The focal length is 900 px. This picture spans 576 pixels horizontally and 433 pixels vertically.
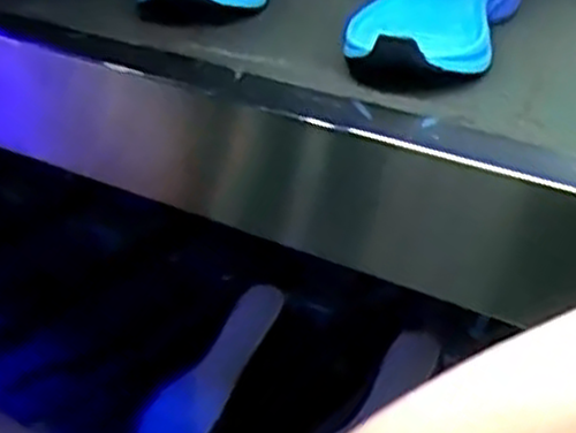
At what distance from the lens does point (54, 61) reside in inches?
39.36

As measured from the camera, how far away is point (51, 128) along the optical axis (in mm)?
1112

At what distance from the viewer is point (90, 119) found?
1.102m

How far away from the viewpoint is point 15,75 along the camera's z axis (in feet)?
3.319

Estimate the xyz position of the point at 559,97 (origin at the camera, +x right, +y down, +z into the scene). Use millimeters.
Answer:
(178, -79, 582)

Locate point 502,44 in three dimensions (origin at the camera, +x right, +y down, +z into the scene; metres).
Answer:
(0.160, -0.128, 0.664)

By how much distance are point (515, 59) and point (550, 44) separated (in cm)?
5.4

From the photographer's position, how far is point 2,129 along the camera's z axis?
3.521 ft

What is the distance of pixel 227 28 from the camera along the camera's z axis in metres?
0.719

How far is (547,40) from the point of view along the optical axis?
0.686 m

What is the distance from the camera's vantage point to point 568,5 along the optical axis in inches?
30.52

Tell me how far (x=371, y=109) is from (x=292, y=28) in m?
0.143

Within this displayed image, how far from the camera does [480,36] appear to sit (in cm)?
62.2

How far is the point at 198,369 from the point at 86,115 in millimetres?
332

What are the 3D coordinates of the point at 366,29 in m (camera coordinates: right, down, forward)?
(0.055, -0.129, 0.626)
